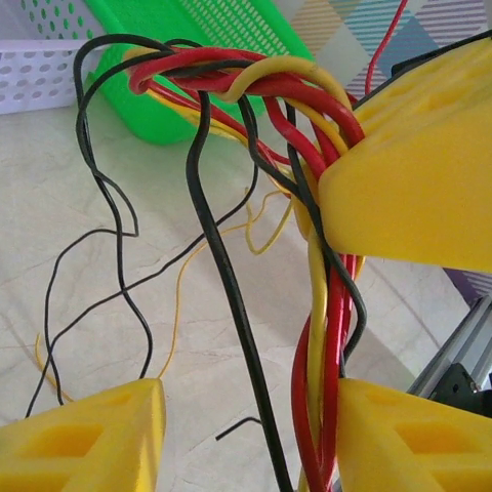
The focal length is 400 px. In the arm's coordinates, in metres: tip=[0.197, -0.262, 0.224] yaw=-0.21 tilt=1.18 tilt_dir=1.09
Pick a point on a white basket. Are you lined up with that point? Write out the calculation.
White basket: pixel (11, 64)
Spot straight below the gripper: (247, 399)
Offset right in the picture ≈ -0.108 m
Offset up in the picture ≈ 0.244 m
Picture right, in the arm's axes = (cos(yaw), sin(yaw)) = (cos(-0.21), sin(-0.21)) = (0.978, -0.208)
Picture up, in the arm's axes = (-sin(yaw), cos(yaw)) = (0.208, 0.978)
Move = offset right × picture right + offset up × picture up = -0.108 × (0.978, -0.208) + 0.244 × (0.208, 0.978) = (-0.055, 0.261) m
Target = tip + move = (0.197, -0.262) + (-0.055, 0.261) = (0.142, -0.001) m
Distance to move = √((-0.055)² + 0.261²) = 0.267 m
Lined up (within 0.02 m)? 0.267 ≥ 0.02, so no
